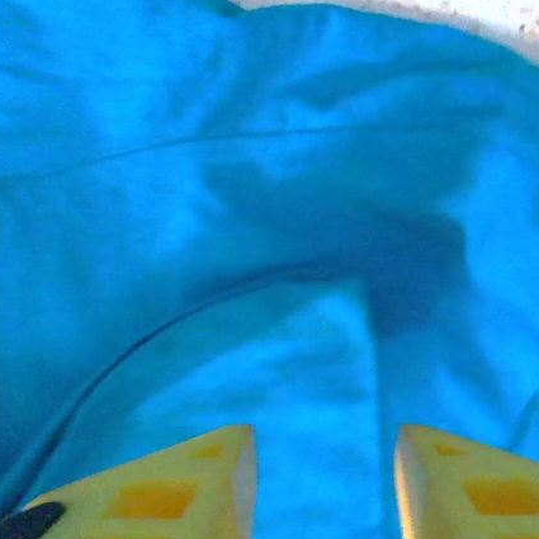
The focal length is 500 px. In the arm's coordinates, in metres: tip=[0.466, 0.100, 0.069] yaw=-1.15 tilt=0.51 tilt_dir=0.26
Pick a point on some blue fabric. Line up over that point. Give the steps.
Blue fabric: at (324, 226)
Where the gripper would land: (309, 393)
Offset right in the picture ≈ 0.006 m
Offset up in the picture ≈ 0.049 m
Picture right, in the arm's axes = (cos(yaw), sin(yaw)) = (cos(-1.15), sin(-1.15)) = (0.408, -0.913)
Picture up, in the arm's axes = (-sin(yaw), cos(yaw)) = (0.913, 0.408)
Move = offset right × picture right + offset up × picture up = 0.006 × (0.408, -0.913) + 0.049 × (0.913, 0.408) = (0.047, 0.015) m
Target = tip + move = (0.466, 0.100) + (0.047, 0.015) = (0.513, 0.115) m
Distance to move = √(0.047² + 0.015²) = 0.049 m
Lined up already (within 0.02 m)? 0.049 ≥ 0.02, so no
